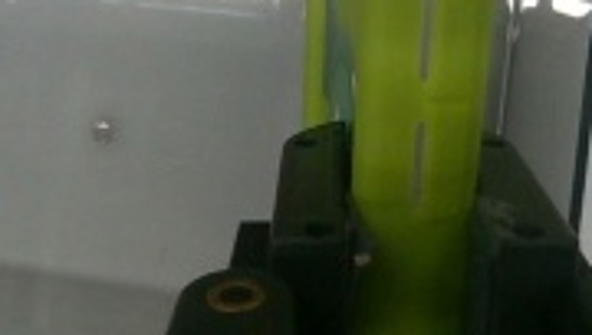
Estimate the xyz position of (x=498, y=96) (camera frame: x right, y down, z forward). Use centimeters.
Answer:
(5.6, -1.9, 19.4)

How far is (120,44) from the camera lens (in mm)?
214

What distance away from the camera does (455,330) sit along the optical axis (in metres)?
0.086

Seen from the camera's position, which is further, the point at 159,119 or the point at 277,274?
the point at 159,119

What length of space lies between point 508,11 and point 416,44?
0.424 ft

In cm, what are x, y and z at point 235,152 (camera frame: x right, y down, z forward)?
(-1.7, -0.4, 20.6)

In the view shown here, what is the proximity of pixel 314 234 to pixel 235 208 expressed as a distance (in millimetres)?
127

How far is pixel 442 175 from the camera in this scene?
0.268ft

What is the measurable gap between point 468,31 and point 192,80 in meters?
0.142

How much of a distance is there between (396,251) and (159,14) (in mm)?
149

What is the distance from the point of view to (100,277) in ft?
0.692

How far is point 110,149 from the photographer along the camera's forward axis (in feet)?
0.697

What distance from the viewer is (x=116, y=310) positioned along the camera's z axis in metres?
0.210

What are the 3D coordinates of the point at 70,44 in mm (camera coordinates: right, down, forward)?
(-67, -37, 216)

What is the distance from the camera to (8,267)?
21.6 centimetres

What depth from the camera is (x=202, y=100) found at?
208 millimetres

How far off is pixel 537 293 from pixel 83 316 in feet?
0.539

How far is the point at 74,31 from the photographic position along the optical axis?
8.51 inches

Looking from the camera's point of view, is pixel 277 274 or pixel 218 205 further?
pixel 218 205
